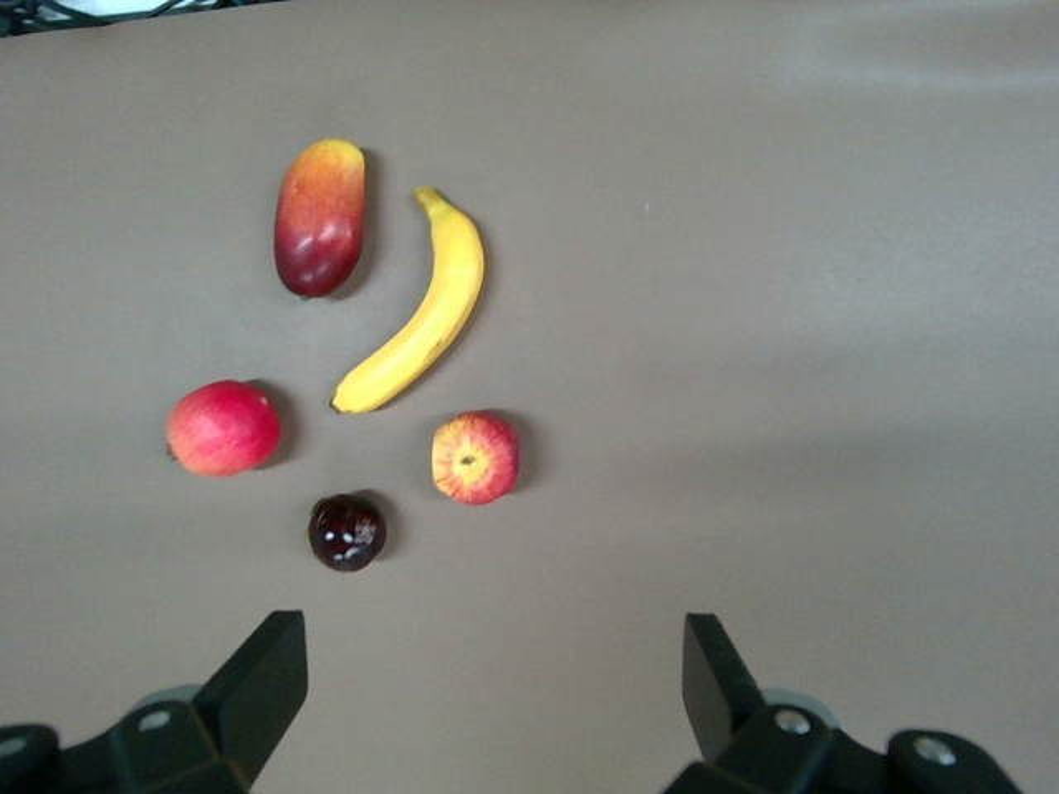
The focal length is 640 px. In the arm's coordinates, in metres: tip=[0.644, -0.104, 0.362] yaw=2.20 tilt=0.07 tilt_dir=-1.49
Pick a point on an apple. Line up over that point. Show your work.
Apple: pixel (475, 457)
Where the gripper would land: (550, 456)
Gap right in the picture ≈ -0.052 m
Gap up in the picture ≈ 0.009 m
Picture right, in the arm's axes = (cos(yaw), sin(yaw)) = (cos(2.20), sin(2.20)) = (-0.589, 0.808)
Picture up, in the arm's axes = (-sin(yaw), cos(yaw)) = (-0.808, -0.589)
Move = gap right × picture right + gap up × picture up = -0.052 × (-0.589, 0.808) + 0.009 × (-0.808, -0.589) = (0.023, -0.047) m
Goal = tip + move = (0.644, -0.104) + (0.023, -0.047) = (0.667, -0.151) m
Distance to move = √(0.023² + (-0.047)²) = 0.052 m
Lined up already (within 0.02 m)? 0.052 ≥ 0.02, so no
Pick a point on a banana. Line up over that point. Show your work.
Banana: pixel (422, 315)
Where the gripper would land: (550, 456)
Gap right in the picture ≈ -0.093 m
Gap up in the picture ≈ 0.115 m
Picture right, in the arm's axes = (cos(yaw), sin(yaw)) = (cos(2.20), sin(2.20)) = (-0.589, 0.808)
Picture up, in the arm's axes = (-sin(yaw), cos(yaw)) = (-0.808, -0.589)
Move = gap right × picture right + gap up × picture up = -0.093 × (-0.589, 0.808) + 0.115 × (-0.808, -0.589) = (-0.038, -0.143) m
Goal = tip + move = (0.644, -0.104) + (-0.038, -0.143) = (0.606, -0.247) m
Distance to move = √((-0.038)² + (-0.143)²) = 0.148 m
Lined up already (within 0.02 m)? 0.148 ≥ 0.02, so no
